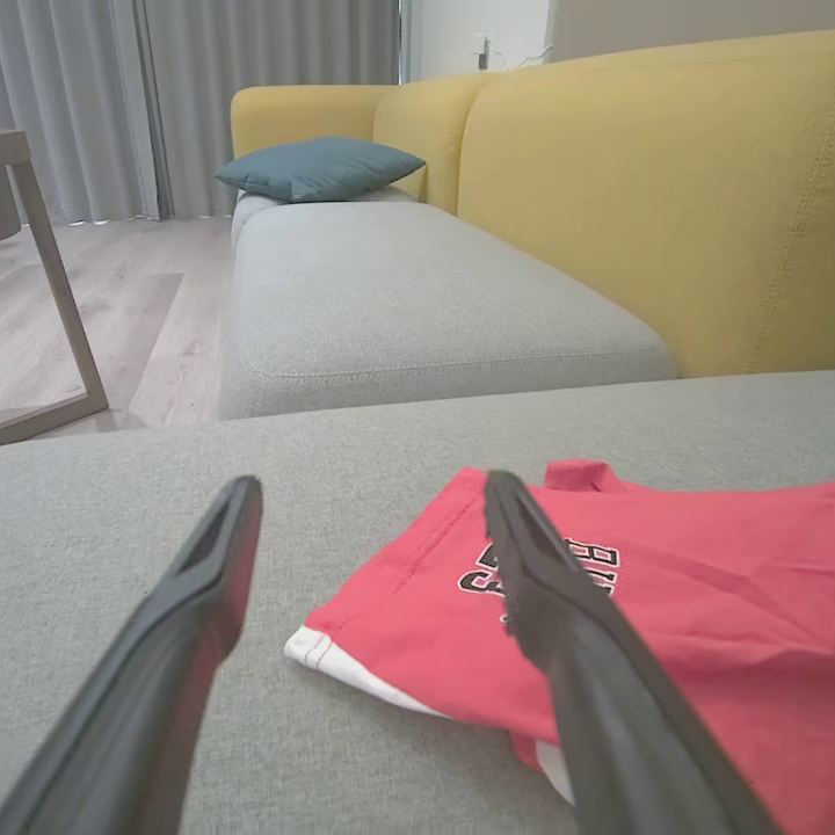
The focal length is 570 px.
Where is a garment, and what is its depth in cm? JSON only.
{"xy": [815, 598], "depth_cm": 20.1}
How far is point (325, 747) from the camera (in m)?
0.216
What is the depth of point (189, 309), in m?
1.907
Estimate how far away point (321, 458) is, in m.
0.395
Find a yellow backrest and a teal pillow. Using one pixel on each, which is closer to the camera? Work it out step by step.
Yellow backrest: pixel (759, 181), depth ≈ 61.4 cm
Teal pillow: pixel (320, 169), depth ≈ 159.6 cm
Compare the depths: 61.4 < 159.6
Closer to the camera: yellow backrest
